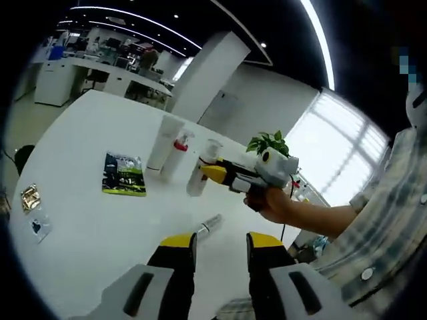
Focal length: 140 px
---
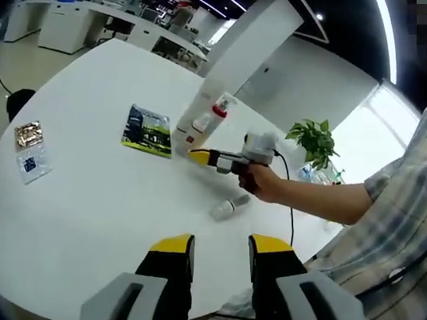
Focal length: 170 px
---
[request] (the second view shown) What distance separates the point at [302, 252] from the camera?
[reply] 43.2 centimetres
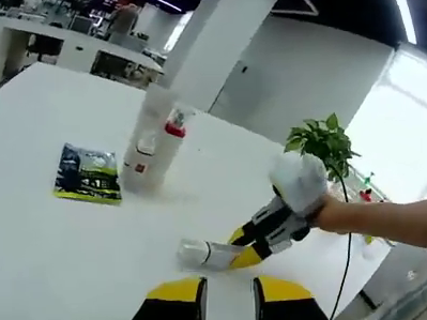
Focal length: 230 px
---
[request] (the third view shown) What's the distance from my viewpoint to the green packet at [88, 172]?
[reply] 35.7 centimetres
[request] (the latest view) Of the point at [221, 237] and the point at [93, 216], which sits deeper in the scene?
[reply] The point at [221, 237]
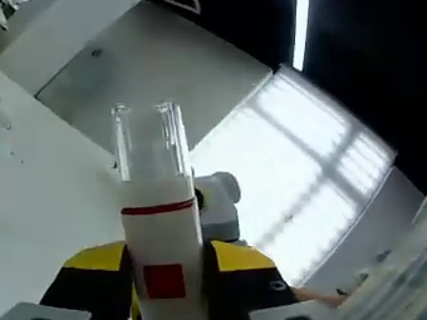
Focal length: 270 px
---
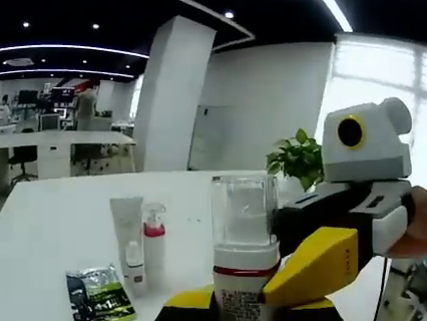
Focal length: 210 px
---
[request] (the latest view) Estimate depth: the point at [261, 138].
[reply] 293.3 centimetres
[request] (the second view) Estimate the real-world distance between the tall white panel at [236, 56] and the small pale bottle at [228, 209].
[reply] 278.2 centimetres
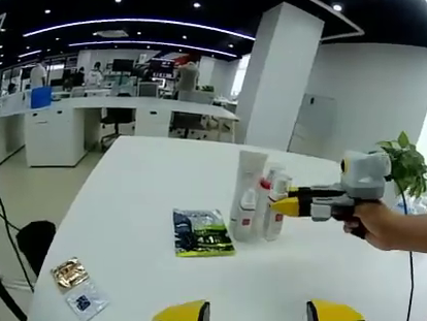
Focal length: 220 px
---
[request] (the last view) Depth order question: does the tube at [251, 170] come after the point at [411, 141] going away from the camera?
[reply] No
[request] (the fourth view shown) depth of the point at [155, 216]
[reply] 9.8 centimetres
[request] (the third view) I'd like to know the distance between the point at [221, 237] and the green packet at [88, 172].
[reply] 26.9 centimetres
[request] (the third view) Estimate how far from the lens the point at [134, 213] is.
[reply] 34.3 centimetres
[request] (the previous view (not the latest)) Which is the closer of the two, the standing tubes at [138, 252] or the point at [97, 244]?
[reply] The standing tubes at [138, 252]
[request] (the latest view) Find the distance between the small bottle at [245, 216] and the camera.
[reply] 41.7 centimetres
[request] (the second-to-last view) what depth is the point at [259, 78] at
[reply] 301.2 centimetres
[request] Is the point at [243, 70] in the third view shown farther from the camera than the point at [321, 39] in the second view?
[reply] Yes
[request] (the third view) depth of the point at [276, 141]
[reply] 294.1 centimetres
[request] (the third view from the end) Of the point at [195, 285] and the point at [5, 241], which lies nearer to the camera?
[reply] The point at [195, 285]
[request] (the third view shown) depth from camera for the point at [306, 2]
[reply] 246.2 centimetres
